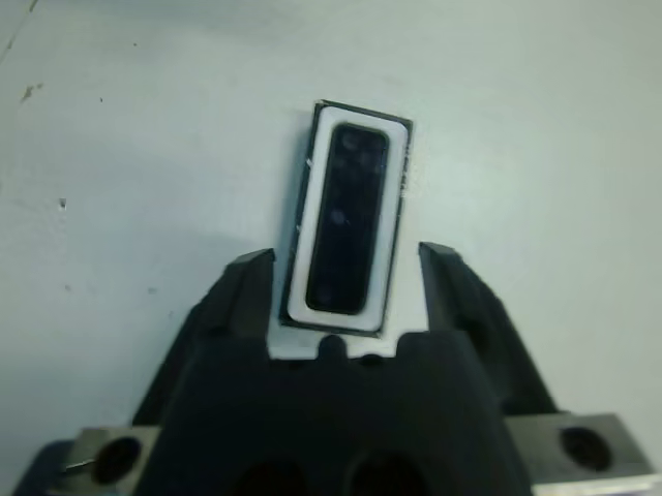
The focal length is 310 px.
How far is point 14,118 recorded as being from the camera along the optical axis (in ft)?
0.478

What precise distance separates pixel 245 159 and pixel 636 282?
252 mm

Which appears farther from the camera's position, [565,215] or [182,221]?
[565,215]

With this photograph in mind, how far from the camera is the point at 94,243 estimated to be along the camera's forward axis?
14.7 cm

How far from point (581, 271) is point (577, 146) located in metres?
0.081

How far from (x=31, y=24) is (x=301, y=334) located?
8.60 inches

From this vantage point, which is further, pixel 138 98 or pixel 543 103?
pixel 543 103

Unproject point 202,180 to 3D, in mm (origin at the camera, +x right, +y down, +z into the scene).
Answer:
(-71, -44, 157)

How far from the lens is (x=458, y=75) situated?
0.186 meters

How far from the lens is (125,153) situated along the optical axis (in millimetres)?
152

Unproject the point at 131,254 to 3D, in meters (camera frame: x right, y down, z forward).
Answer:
(-0.102, -0.005, 0.149)

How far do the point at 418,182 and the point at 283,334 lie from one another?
0.113 m

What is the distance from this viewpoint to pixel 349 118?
151 millimetres

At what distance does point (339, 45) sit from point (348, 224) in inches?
4.35

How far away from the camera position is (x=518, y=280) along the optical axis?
181 mm

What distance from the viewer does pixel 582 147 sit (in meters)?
0.196

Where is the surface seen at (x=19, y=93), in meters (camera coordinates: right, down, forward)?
(-0.163, -0.087, 0.147)

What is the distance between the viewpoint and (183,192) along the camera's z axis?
15.5cm

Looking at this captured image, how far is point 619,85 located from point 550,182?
0.097m

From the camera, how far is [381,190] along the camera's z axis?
0.150 meters

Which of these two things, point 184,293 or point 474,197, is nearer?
point 184,293
